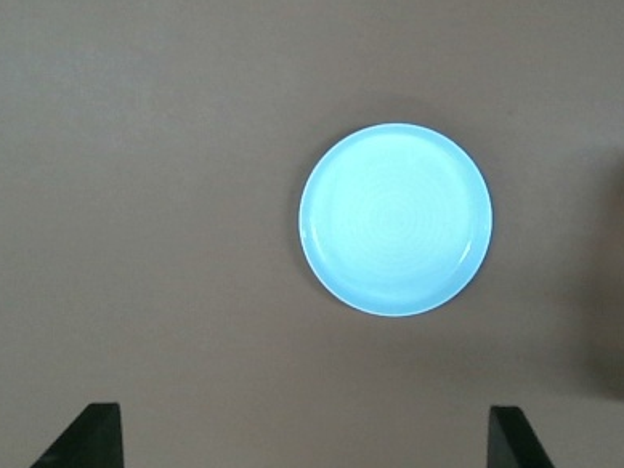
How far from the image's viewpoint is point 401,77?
1.956ft

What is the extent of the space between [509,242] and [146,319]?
0.365 meters

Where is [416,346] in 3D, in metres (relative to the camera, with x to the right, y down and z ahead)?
(0.105, 0.112, 0.622)

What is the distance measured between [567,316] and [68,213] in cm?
50.2

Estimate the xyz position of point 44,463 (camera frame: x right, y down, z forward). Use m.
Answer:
(-0.052, 0.044, 0.124)

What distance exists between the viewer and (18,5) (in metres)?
0.587

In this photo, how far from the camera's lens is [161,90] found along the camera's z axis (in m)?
0.596

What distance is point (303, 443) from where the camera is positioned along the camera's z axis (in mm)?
630

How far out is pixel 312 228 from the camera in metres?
0.599

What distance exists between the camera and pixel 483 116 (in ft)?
1.971

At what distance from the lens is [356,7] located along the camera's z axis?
58.9 centimetres

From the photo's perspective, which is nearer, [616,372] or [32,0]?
[32,0]

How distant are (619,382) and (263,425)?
1.197 feet

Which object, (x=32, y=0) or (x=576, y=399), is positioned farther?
(x=576, y=399)

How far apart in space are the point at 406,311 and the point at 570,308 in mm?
170

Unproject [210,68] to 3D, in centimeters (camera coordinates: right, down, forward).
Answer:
(-9.6, -15.9, 59.4)

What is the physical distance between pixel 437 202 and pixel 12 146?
0.410 m

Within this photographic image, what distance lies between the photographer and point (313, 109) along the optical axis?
0.599 m

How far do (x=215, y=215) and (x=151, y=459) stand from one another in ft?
0.819

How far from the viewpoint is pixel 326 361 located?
62.3cm
